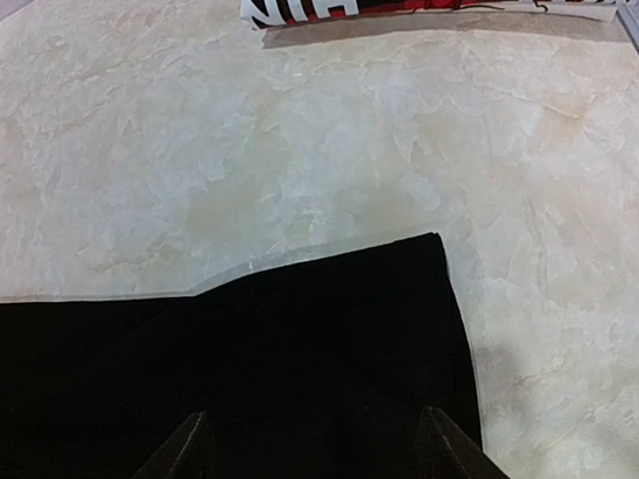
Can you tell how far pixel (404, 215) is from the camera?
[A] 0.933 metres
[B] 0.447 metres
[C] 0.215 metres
[C] 0.215 metres
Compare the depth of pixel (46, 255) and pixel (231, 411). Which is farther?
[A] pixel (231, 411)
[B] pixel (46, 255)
[B] pixel (46, 255)
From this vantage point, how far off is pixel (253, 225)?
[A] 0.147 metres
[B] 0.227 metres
[B] 0.227 metres
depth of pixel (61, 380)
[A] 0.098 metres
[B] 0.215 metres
[B] 0.215 metres
